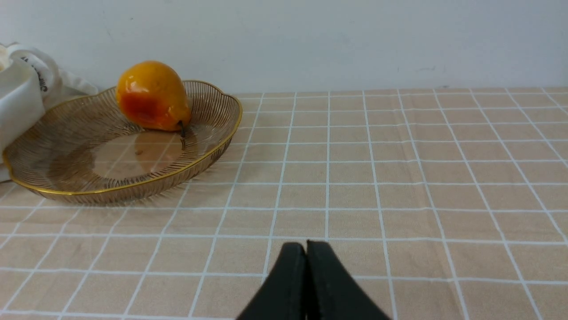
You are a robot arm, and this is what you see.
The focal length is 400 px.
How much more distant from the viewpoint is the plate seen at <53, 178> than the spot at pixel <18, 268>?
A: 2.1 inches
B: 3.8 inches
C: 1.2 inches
B
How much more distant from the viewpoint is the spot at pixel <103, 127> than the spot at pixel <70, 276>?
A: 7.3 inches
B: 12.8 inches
A
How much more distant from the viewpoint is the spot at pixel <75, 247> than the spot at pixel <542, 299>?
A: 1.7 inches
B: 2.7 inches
B
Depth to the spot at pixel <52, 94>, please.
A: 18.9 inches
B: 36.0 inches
A
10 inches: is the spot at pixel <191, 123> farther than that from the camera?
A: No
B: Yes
B
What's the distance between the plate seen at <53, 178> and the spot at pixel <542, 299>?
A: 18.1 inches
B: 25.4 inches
A
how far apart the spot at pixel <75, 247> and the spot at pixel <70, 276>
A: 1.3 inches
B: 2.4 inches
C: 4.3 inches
A
